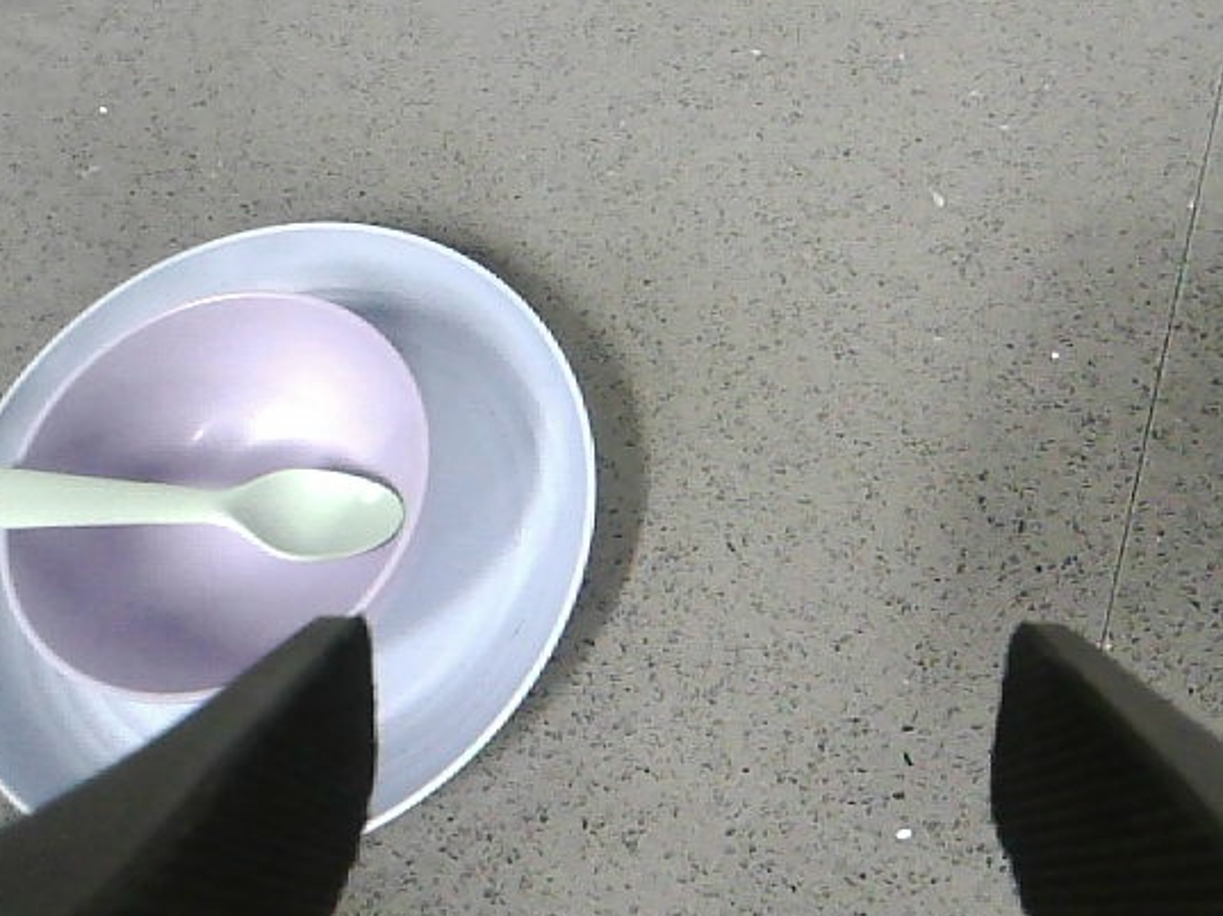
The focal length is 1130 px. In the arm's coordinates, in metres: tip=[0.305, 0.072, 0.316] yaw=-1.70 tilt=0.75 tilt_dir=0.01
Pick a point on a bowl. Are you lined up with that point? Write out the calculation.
Bowl: at (231, 388)
Where the gripper would land, going straight down: (780, 809)
Gap right in the image ≈ -0.187 m
Gap up in the image ≈ 0.136 m
Image right, in the arm's axes = (cos(yaw), sin(yaw)) = (cos(-1.70), sin(-1.70)) = (-0.129, -0.992)
Image up, in the arm's axes = (-sin(yaw), cos(yaw)) = (0.992, -0.129)
Move = gap right * image right + gap up * image up = -0.187 * (-0.129, -0.992) + 0.136 * (0.992, -0.129) = (0.159, 0.168) m
New position = tip + move = (0.305, 0.072) + (0.159, 0.168) = (0.464, 0.240) m
Distance to move = sqrt(0.159^2 + 0.168^2) = 0.231 m
Lined up (within 0.02 m)? 0.231 >= 0.02, so no
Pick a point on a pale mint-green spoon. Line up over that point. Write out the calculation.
Pale mint-green spoon: at (308, 513)
Where the gripper would land, going straight down: (780, 809)
Gap right in the image ≈ -0.155 m
Gap up in the image ≈ 0.092 m
Image right, in the arm's axes = (cos(yaw), sin(yaw)) = (cos(-1.70), sin(-1.70)) = (-0.129, -0.992)
Image up, in the arm's axes = (-sin(yaw), cos(yaw)) = (0.992, -0.129)
Move = gap right * image right + gap up * image up = -0.155 * (-0.129, -0.992) + 0.092 * (0.992, -0.129) = (0.111, 0.142) m
New position = tip + move = (0.305, 0.072) + (0.111, 0.142) = (0.416, 0.214) m
Distance to move = sqrt(0.111^2 + 0.142^2) = 0.180 m
Lined up before moving (within 0.02 m)? 0.180 >= 0.02, so no
